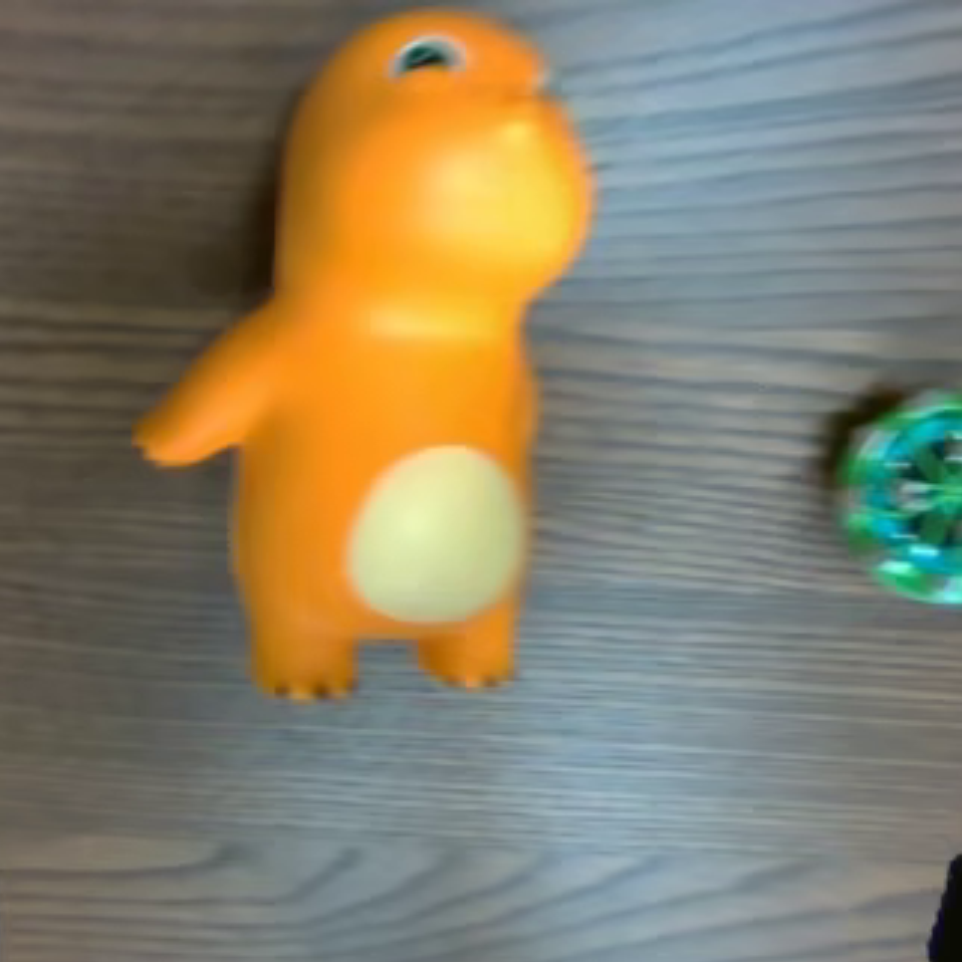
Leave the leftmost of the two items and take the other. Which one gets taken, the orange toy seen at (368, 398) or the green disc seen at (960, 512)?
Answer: The green disc.
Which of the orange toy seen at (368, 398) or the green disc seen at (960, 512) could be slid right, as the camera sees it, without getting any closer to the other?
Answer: The green disc.
